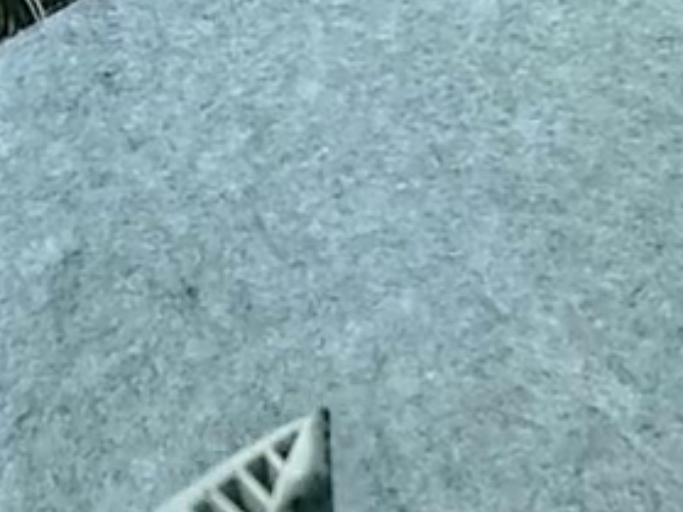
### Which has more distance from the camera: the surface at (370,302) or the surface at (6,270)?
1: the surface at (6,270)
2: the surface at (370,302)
1

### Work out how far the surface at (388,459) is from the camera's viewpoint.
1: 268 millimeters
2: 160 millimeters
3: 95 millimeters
1

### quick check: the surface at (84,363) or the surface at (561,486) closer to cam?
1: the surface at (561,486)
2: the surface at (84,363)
1

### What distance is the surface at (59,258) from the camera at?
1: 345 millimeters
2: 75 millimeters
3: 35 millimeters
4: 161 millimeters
1

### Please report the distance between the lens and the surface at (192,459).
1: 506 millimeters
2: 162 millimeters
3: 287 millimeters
3

